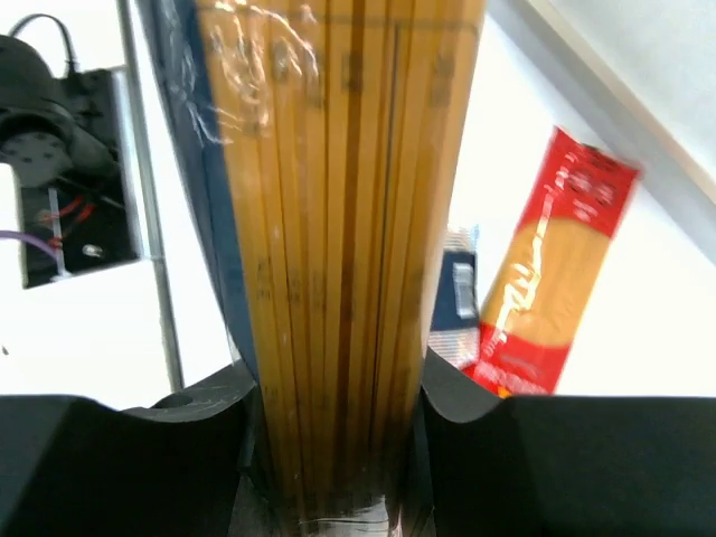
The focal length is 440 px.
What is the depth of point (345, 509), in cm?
9.6
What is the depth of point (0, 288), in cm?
41.4
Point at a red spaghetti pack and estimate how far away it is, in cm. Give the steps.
Location: (538, 299)
Endpoints: (507, 253), (592, 286)
Size in pixels = √((592 - 507)² + (286 - 253)²) = 91 px
True size ≈ 7.6 cm
Depth = focal length · true size / size in pixels = 440 · 7.6 / 91 = 36.7 cm
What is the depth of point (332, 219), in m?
0.061
